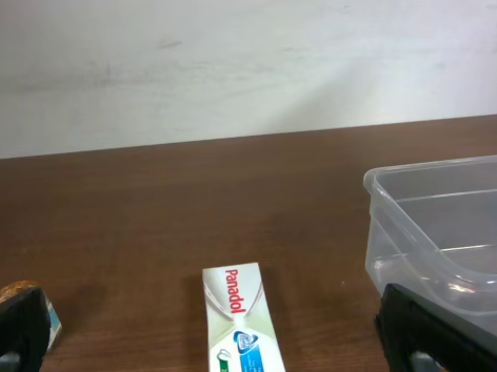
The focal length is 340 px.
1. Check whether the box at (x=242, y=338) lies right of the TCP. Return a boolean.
True
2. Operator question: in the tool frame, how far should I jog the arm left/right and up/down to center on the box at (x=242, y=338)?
1.9 centimetres to the right and 13.1 centimetres down.
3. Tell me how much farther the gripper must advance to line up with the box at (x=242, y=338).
9.6 centimetres.
